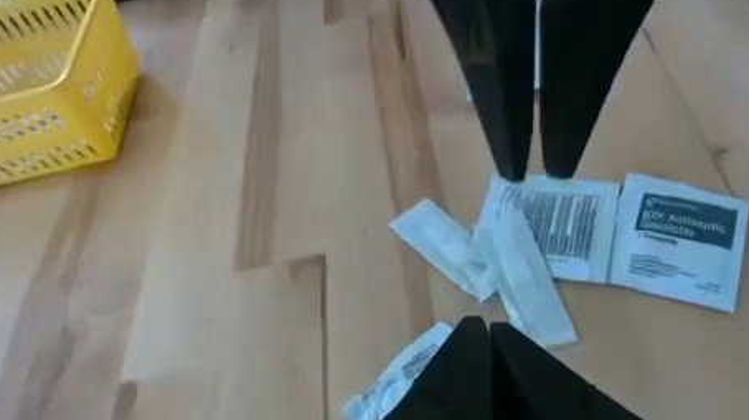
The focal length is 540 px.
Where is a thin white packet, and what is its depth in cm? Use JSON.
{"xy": [680, 223], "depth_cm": 21.5}
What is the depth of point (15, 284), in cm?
25.2
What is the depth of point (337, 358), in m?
0.20
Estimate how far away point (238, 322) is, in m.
0.22
